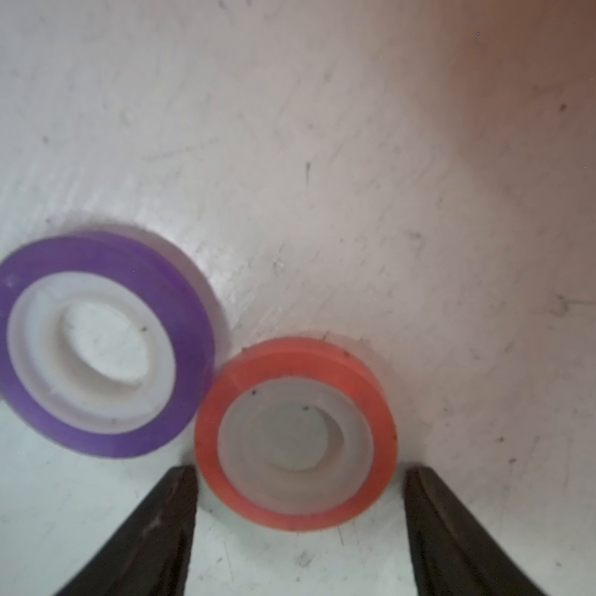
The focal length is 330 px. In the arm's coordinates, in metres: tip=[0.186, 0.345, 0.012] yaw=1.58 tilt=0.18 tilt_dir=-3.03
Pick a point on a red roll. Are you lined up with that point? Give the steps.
Red roll: at (295, 433)
Going straight down, the gripper lands at: (312, 487)
Gap right in the image: about -0.005 m
Gap up in the image: about 0.014 m
Image right, in the arm's axes = (cos(yaw), sin(yaw)) = (cos(1.58), sin(1.58)) = (-0.009, 1.000)
Image up, in the arm's axes = (-sin(yaw), cos(yaw)) = (-1.000, -0.009)
Move = gap right * image right + gap up * image up = -0.005 * (-0.009, 1.000) + 0.014 * (-1.000, -0.009) = (-0.014, -0.005) m
Target = tip + move = (0.186, 0.345) + (-0.014, -0.005) = (0.172, 0.340) m
Length of the move = sqrt((-0.014)^2 + (-0.005)^2) = 0.015 m
Lined up (within 0.02 m)? 0.015 < 0.02, so yes
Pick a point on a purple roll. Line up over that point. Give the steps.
Purple roll: at (94, 345)
Going straight down, the gripper lands at: (312, 487)
Gap right in the image: about -0.058 m
Gap up in the image: about 0.040 m
Image right, in the arm's axes = (cos(yaw), sin(yaw)) = (cos(1.58), sin(1.58)) = (-0.009, 1.000)
Image up, in the arm's axes = (-sin(yaw), cos(yaw)) = (-1.000, -0.009)
Move = gap right * image right + gap up * image up = -0.058 * (-0.009, 1.000) + 0.040 * (-1.000, -0.009) = (-0.039, -0.058) m
Target = tip + move = (0.186, 0.345) + (-0.039, -0.058) = (0.147, 0.287) m
Length of the move = sqrt((-0.039)^2 + (-0.058)^2) = 0.070 m
Lined up already (within 0.02 m)? 0.070 >= 0.02, so no
